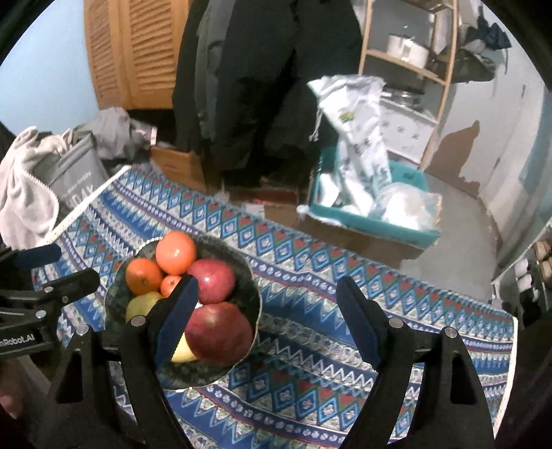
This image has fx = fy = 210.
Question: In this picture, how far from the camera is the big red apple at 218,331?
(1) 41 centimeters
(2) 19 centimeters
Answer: (2) 19 centimeters

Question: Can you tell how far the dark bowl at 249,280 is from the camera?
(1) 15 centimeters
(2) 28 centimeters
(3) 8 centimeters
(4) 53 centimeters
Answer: (2) 28 centimeters

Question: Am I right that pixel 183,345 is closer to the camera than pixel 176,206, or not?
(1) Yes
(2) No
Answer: (1) Yes

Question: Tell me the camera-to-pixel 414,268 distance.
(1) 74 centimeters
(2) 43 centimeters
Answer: (1) 74 centimeters

